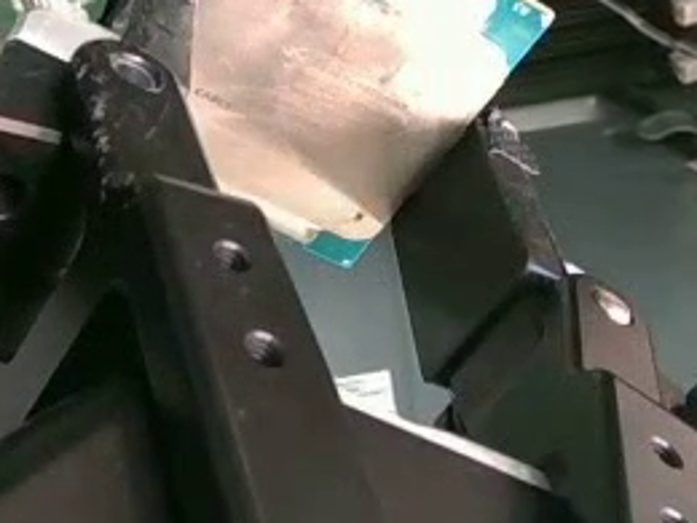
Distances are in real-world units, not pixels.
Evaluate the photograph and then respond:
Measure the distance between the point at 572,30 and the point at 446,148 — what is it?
0.632 ft

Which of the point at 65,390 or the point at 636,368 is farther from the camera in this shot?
the point at 636,368

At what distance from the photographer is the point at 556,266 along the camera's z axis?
129 millimetres

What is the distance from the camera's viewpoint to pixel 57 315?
0.320 ft

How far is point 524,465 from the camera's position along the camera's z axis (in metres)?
0.099

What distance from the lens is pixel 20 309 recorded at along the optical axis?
105mm

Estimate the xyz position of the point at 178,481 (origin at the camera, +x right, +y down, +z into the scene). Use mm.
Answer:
(-12, 15, 73)

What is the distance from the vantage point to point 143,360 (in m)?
0.083

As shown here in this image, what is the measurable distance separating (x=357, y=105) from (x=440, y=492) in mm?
69

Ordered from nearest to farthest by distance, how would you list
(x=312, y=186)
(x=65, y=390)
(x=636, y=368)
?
(x=65, y=390)
(x=636, y=368)
(x=312, y=186)

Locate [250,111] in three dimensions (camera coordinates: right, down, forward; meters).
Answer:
(-0.013, -0.021, 0.144)

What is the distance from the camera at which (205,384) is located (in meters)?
0.074

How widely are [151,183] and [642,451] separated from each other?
48 mm

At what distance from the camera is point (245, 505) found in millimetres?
67

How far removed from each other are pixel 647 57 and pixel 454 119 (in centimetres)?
20.5

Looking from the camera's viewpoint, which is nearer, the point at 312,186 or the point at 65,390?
the point at 65,390

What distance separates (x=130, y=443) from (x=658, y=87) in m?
0.297

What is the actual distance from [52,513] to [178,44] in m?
0.074

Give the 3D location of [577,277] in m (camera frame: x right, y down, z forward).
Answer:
(0.026, 0.002, 0.127)

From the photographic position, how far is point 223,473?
0.069 m

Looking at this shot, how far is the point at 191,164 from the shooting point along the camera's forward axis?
10.1 cm

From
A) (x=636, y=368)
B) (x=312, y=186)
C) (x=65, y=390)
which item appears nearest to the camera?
(x=65, y=390)
